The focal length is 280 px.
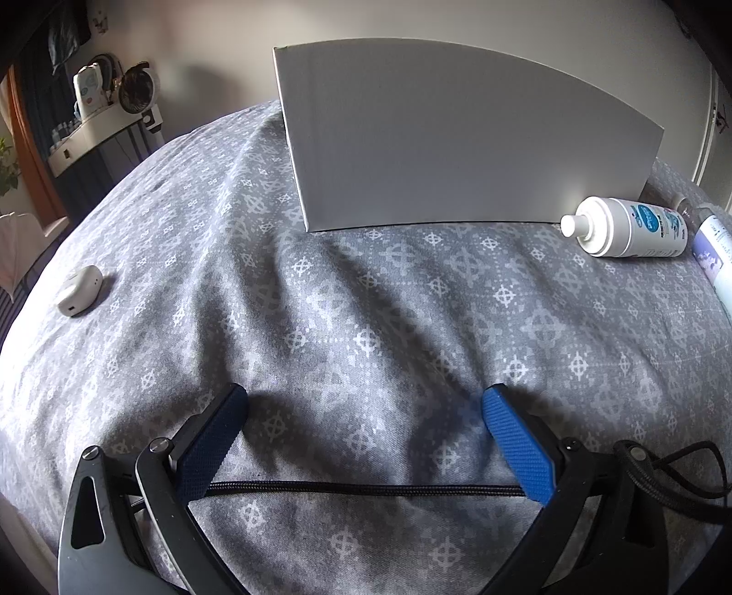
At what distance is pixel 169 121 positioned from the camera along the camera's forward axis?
0.820 m

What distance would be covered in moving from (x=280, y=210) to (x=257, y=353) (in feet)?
0.333

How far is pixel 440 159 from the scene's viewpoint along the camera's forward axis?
0.126 meters

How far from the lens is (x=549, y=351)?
10.9 centimetres

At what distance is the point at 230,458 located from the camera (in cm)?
9.4

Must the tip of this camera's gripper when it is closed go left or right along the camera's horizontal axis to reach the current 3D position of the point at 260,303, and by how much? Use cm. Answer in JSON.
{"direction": "left", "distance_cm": 5.1}

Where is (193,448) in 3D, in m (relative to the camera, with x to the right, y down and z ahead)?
(-0.051, 0.042, 0.063)

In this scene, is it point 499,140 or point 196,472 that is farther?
point 499,140

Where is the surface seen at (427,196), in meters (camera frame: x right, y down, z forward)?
(0.035, -0.061, 0.144)

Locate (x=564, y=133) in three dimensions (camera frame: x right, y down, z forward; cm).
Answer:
(11.5, -9.9, 10.5)

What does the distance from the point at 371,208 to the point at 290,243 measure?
0.165ft

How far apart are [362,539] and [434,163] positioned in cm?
17.2

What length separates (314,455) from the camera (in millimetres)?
95

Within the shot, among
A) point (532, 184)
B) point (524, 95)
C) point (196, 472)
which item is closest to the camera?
point (196, 472)

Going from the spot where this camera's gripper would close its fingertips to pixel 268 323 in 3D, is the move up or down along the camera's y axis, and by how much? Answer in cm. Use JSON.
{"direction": "up", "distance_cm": 2.7}

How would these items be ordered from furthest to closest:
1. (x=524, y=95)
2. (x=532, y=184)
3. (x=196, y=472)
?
(x=532, y=184), (x=524, y=95), (x=196, y=472)

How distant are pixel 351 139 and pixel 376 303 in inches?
3.16

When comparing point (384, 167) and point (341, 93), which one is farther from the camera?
point (384, 167)

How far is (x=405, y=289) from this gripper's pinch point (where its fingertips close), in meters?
0.047

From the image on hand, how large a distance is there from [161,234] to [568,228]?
11.91 inches

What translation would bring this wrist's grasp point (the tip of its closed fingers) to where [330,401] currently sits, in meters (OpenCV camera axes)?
(-0.013, 0.003, -0.025)

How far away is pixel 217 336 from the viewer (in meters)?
0.123

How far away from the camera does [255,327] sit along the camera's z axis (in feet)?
0.410

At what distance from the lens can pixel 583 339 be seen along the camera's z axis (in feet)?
0.359

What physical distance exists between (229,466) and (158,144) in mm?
1313

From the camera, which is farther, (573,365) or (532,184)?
(532,184)

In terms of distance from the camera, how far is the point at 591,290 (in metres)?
0.126
